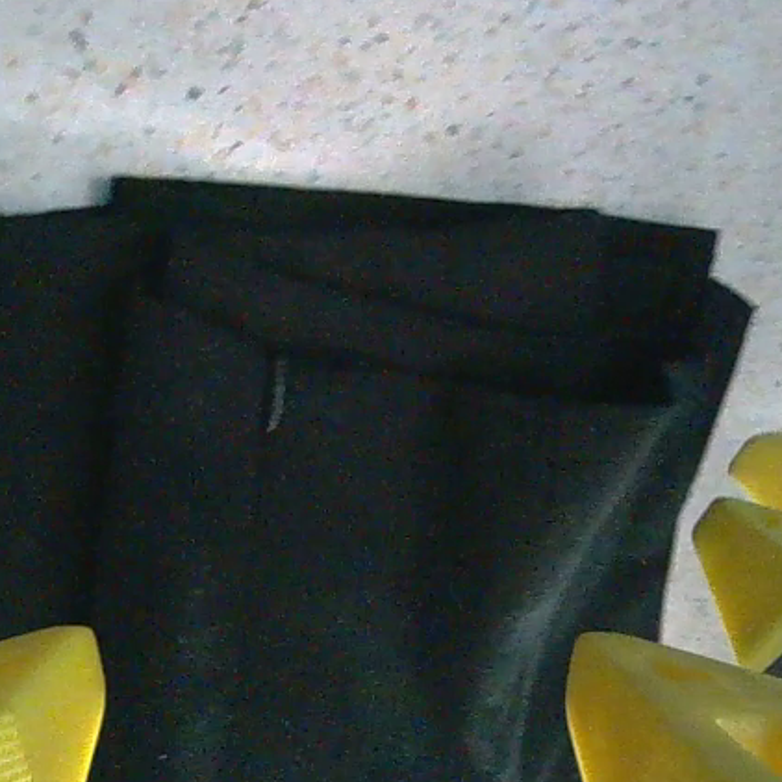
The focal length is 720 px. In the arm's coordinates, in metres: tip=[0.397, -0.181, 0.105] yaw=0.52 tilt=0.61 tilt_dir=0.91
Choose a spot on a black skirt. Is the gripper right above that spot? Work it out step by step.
Black skirt: at (341, 453)
Going straight down, the gripper lands at: (149, 497)
Gap right in the picture ≈ 0.048 m
Gap up in the picture ≈ 0.001 m
Picture right, in the arm's axes = (cos(yaw), sin(yaw)) = (cos(0.52), sin(0.52)) = (0.868, 0.497)
Picture up, in the arm's axes = (-sin(yaw), cos(yaw)) = (-0.497, 0.868)
Move = gap right * picture right + gap up * picture up = 0.048 * (0.868, 0.497) + 0.001 * (-0.497, 0.868) = (0.041, 0.025) m
Target = tip + move = (0.397, -0.181) + (0.041, 0.025) = (0.438, -0.156) m
Distance to move = sqrt(0.041^2 + 0.025^2) = 0.048 m
Lined up (within 0.02 m)? 0.048 >= 0.02, so no
